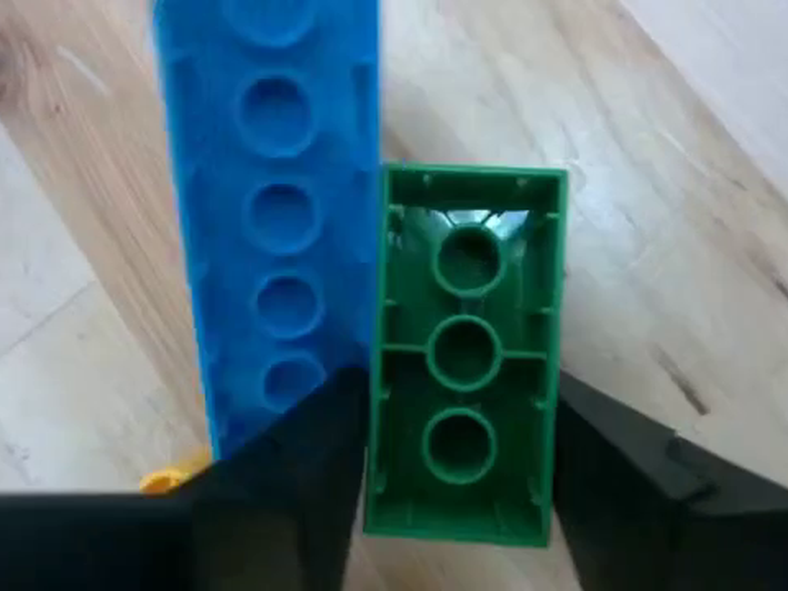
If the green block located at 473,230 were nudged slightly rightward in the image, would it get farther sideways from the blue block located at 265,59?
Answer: yes
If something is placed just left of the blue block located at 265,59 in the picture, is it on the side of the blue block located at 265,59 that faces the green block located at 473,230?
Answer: no
